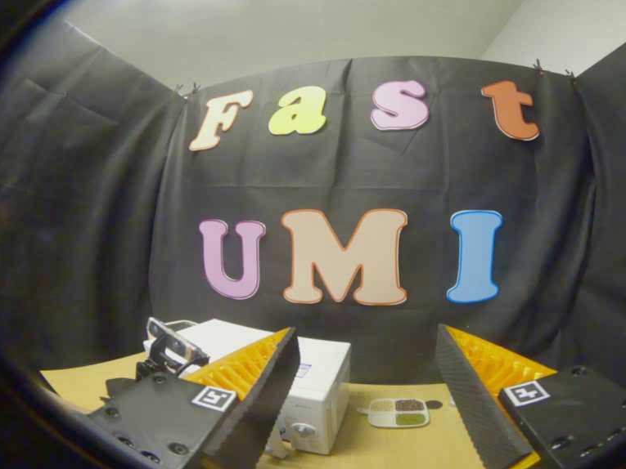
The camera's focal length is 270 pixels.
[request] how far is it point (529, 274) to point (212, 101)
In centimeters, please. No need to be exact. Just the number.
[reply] 147
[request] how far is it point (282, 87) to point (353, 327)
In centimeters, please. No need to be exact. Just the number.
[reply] 102
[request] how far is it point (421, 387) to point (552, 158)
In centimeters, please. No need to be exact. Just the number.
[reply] 92
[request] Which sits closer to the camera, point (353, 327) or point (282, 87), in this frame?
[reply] point (353, 327)
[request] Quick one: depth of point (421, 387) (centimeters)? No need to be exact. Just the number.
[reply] 63
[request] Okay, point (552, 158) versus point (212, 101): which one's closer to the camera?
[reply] point (552, 158)
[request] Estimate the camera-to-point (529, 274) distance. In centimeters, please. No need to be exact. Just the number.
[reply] 56
